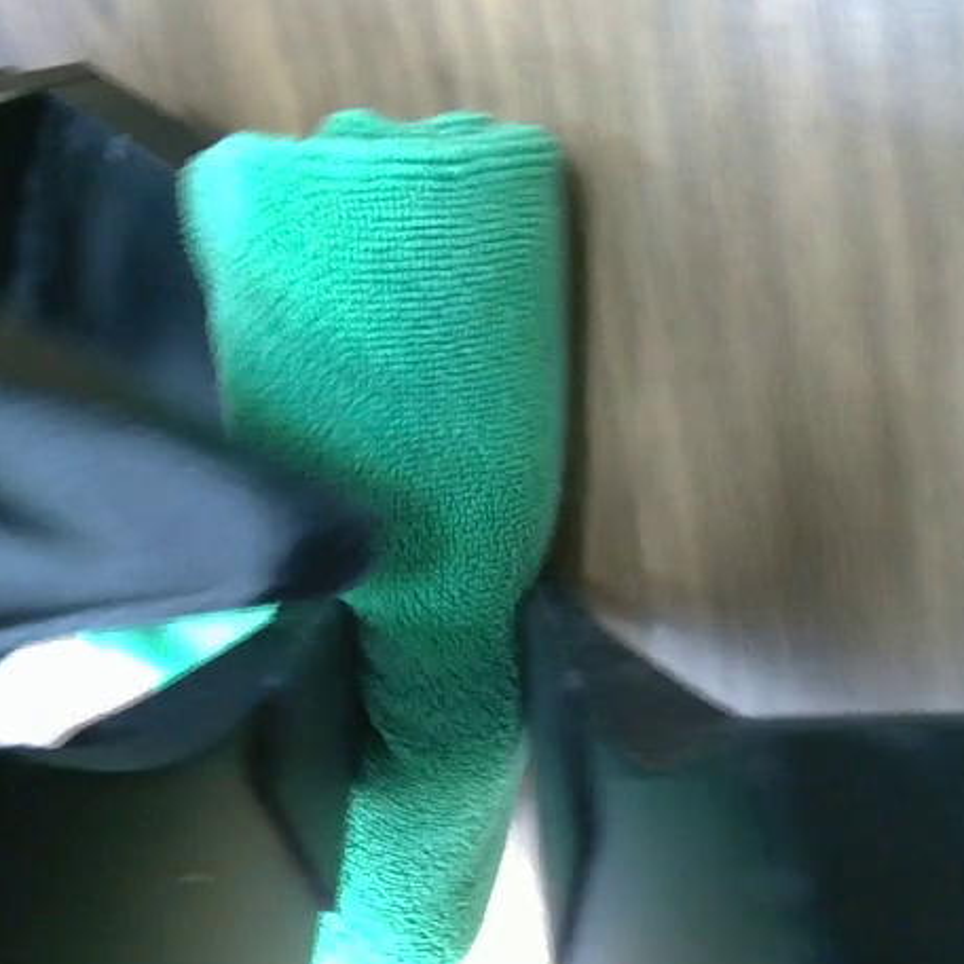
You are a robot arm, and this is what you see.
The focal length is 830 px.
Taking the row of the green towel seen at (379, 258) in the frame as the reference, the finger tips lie below it.
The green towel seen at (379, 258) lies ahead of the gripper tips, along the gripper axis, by 0.3 in.
